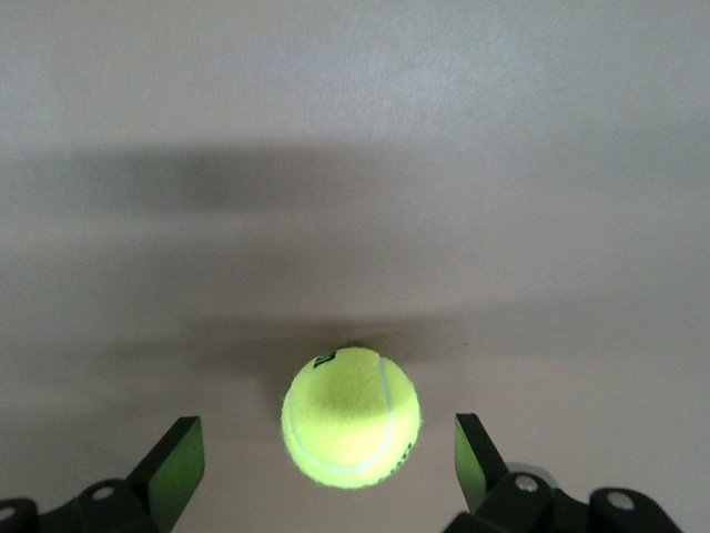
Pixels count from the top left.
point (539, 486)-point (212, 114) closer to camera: point (539, 486)
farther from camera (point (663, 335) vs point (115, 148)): point (663, 335)
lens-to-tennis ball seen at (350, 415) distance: 18.5 centimetres
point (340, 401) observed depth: 18.7 centimetres
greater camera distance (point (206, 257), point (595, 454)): point (595, 454)
